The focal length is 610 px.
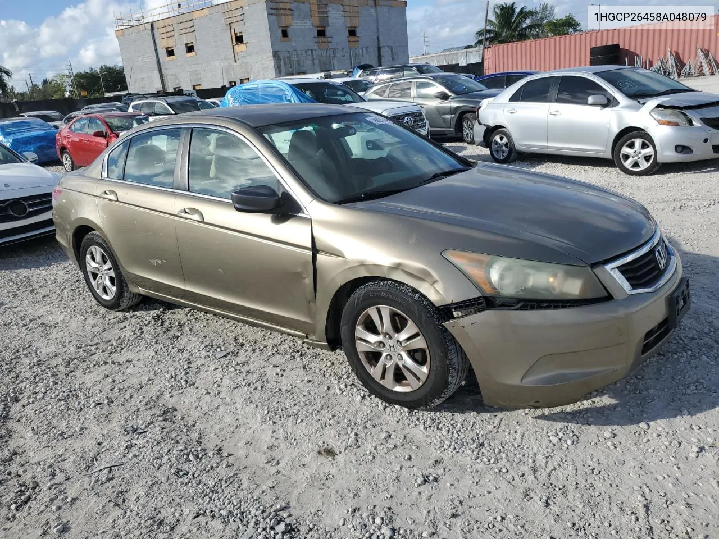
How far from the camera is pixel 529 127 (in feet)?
32.7

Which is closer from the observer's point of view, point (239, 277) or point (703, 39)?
point (239, 277)

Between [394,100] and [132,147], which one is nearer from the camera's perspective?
[132,147]

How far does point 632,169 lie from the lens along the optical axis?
28.3 ft

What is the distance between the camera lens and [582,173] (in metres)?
9.30

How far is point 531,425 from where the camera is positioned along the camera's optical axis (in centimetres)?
311

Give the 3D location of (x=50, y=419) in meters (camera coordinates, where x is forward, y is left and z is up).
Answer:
(3.60, 1.83, -0.89)

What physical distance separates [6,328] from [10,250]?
3295mm

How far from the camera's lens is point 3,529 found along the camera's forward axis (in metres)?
2.70

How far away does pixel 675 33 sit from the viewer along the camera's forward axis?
32906 millimetres

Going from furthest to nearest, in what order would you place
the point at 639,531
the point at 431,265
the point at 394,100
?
the point at 394,100 → the point at 431,265 → the point at 639,531

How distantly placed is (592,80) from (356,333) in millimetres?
7480

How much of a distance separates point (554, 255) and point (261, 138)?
197 centimetres

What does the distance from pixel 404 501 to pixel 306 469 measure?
0.54 metres

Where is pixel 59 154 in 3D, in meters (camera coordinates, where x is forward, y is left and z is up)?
(15.55, 7.67, 2.94)

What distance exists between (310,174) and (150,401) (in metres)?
1.69

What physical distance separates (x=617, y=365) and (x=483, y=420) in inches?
29.1

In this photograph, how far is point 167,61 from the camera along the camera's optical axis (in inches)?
2152

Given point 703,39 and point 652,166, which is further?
point 703,39

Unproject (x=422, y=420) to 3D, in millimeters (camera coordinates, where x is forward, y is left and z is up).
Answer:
(3236, -334, -806)

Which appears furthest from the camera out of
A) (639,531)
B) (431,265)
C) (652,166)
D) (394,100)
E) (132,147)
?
(394,100)

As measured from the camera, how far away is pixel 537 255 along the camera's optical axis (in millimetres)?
2863

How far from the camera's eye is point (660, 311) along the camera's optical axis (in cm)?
298
